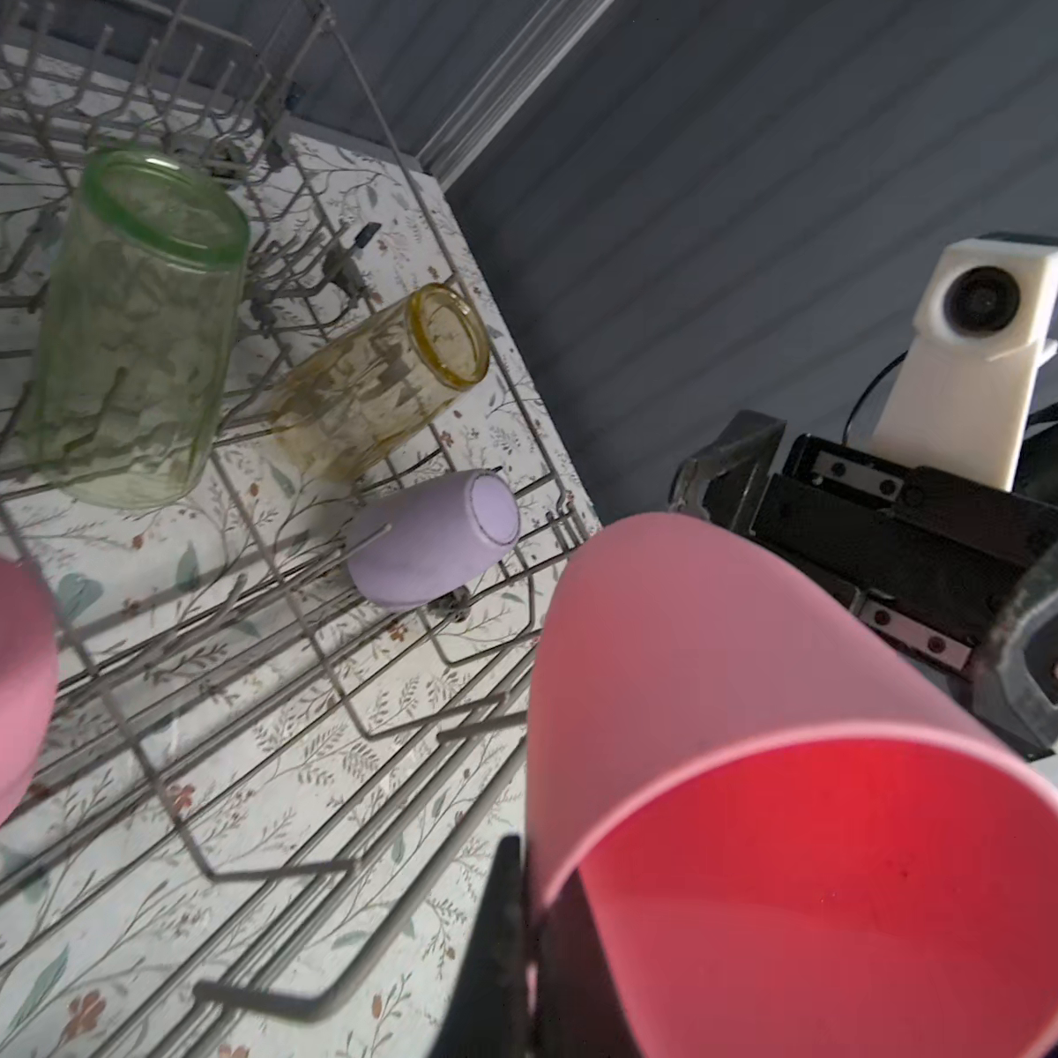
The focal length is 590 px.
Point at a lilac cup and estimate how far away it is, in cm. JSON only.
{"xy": [450, 519], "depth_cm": 35.5}
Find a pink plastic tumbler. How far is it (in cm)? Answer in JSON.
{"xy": [844, 883], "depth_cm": 10.7}
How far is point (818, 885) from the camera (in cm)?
11.0
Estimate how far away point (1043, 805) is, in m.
0.075
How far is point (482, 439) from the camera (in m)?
0.639
